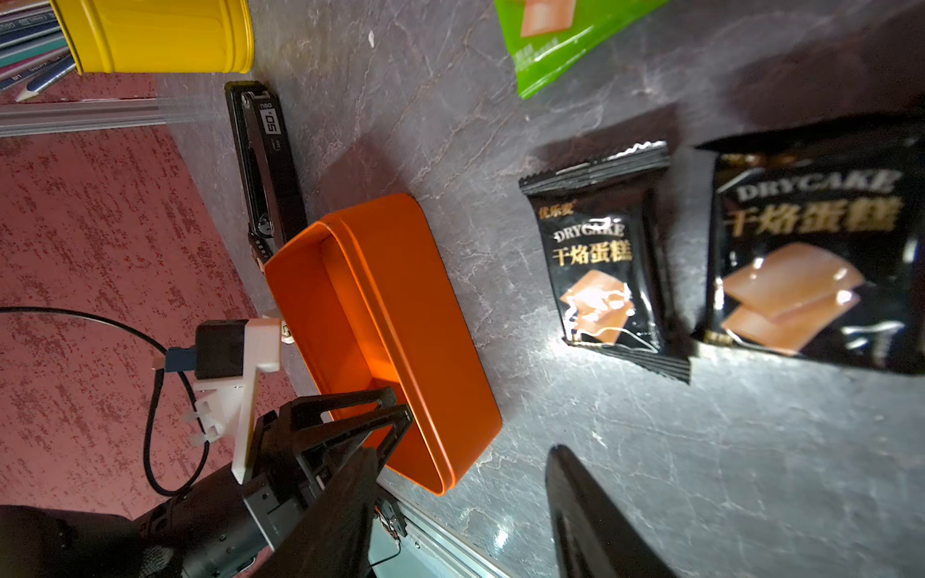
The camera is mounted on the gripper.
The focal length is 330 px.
Q: Reading the image line by line, starting at the top like a page of text, which of the black packet seen at (592, 199) or the green packet seen at (554, 31) comes later?
A: The black packet.
Q: If you scatter-plot the objects' pixel coordinates on matplotlib's default y-up axes without inverting them, which of the green packet seen at (554, 31) or the black packet seen at (592, 199) is plotted higher?
A: The black packet.
